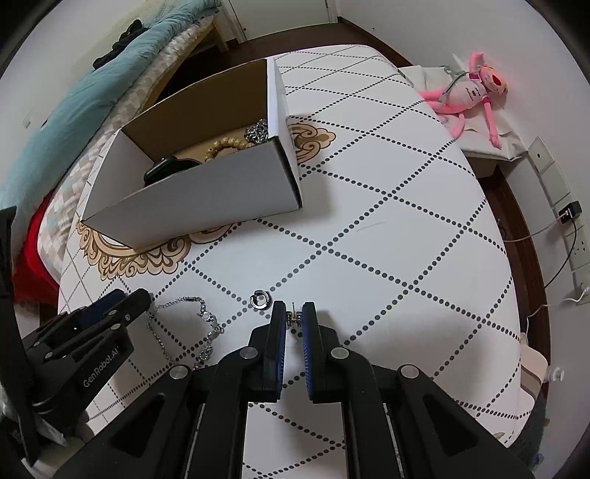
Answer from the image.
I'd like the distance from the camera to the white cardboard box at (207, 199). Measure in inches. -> approx. 5.4 inches
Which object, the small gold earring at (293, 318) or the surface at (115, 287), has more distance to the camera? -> the surface at (115, 287)
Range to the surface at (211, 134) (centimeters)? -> approx. 20.9 centimeters
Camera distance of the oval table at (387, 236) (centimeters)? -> approx. 14.3 centimeters
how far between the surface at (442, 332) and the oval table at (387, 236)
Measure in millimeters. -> approx. 74 millimeters
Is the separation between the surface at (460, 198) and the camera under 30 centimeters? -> yes
